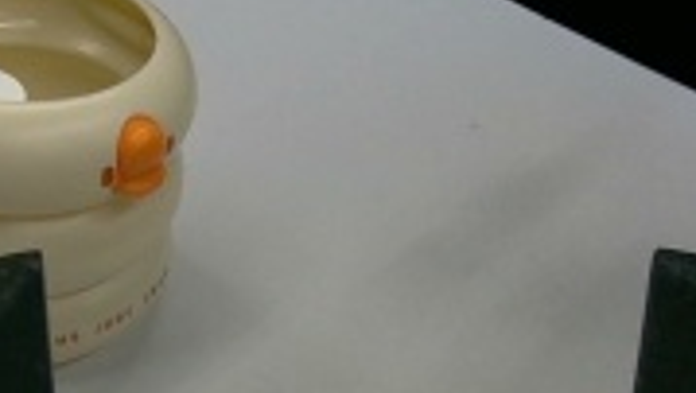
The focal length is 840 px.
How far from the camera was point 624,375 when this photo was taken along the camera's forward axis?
329mm

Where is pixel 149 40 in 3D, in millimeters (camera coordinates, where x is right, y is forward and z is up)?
(-60, 252, 47)

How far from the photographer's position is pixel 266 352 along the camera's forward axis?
0.290 meters

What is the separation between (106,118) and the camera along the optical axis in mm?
211

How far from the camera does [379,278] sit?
335 mm

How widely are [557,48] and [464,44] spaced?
65 millimetres

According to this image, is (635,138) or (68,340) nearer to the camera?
(68,340)

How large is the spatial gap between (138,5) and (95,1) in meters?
0.018

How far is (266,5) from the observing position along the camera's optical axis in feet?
1.594

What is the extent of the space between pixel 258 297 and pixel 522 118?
0.686 ft

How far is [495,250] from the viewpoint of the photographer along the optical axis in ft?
1.205

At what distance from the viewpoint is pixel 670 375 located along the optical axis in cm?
9.0

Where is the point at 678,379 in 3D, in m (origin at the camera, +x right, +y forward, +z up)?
(0.034, 0.089, -0.019)

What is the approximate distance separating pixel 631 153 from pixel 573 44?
0.360 ft

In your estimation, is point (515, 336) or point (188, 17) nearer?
point (515, 336)

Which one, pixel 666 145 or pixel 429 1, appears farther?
pixel 429 1

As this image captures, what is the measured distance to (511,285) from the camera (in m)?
0.352

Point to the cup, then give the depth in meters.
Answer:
(9,153), 0.200 meters
